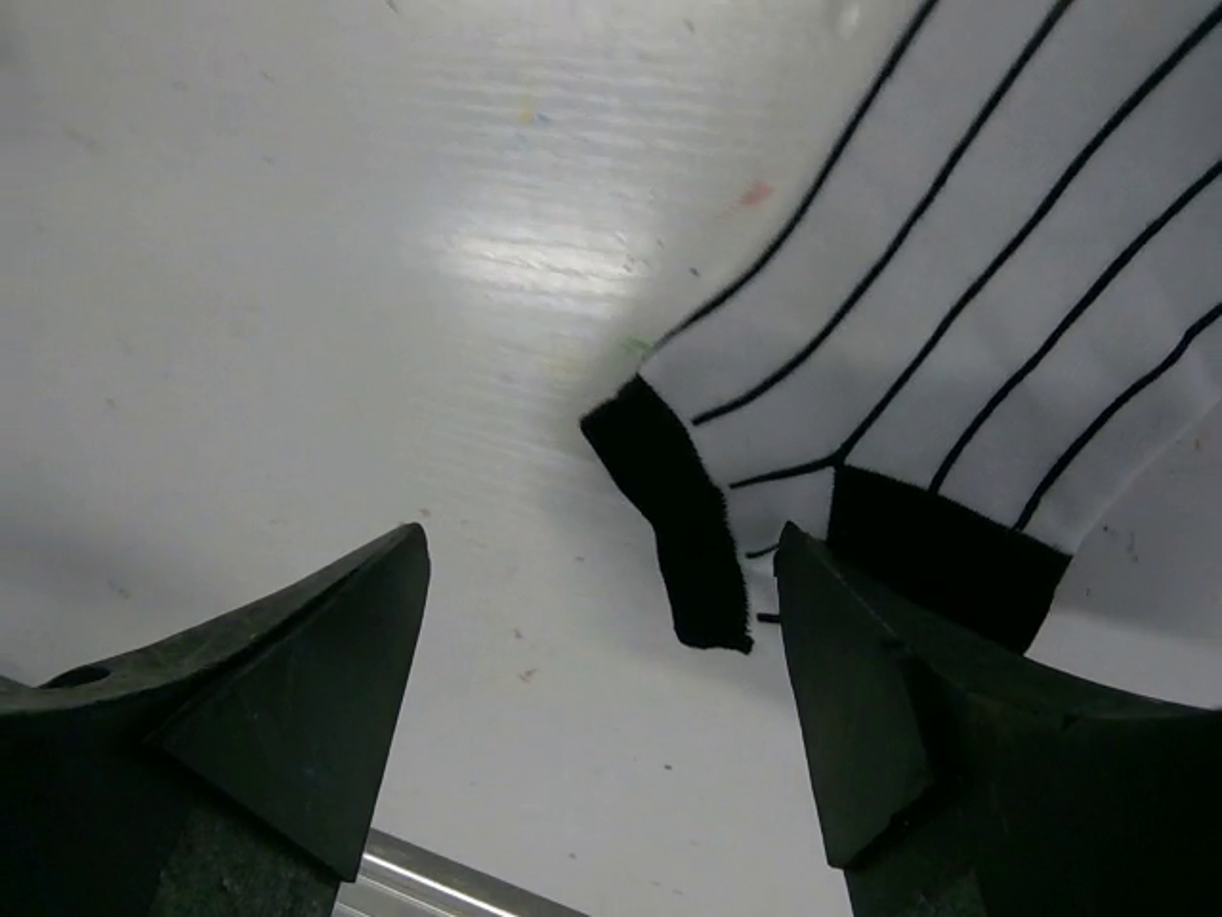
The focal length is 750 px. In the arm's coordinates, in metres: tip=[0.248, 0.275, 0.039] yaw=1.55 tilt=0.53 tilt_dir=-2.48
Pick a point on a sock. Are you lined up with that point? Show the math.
Sock: at (974, 335)
Where the gripper would land: (645, 485)
Gap right in the picture ≈ 0.062 m
Gap up in the picture ≈ 0.041 m
Picture right, in the arm's axes = (cos(yaw), sin(yaw)) = (cos(1.55), sin(1.55)) = (0.021, 1.000)
Picture up, in the arm's axes = (-sin(yaw), cos(yaw)) = (-1.000, 0.021)
Move = gap right × picture right + gap up × picture up = 0.062 × (0.021, 1.000) + 0.041 × (-1.000, 0.021) = (-0.040, 0.063) m
Goal = tip + move = (0.248, 0.275) + (-0.040, 0.063) = (0.208, 0.338) m
Distance to move = √((-0.040)² + 0.063²) = 0.075 m
Lined up (within 0.02 m)? 0.075 ≥ 0.02, so no
